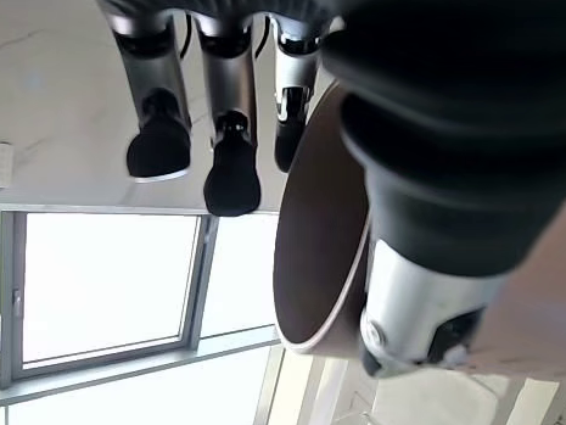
Which is farther away in this picture, the point at <250, 172> or the point at <547, 258>? point at <250, 172>
Am I right that the point at <489, 324> is closer to the camera than the point at <219, 167>, or not? (yes/no) Yes
Give me the range from the camera to the point at <391, 252>. Measure in cm. Number only. 7.3
which one closer to camera, the point at <404, 337> or the point at <168, 33>? point at <404, 337>
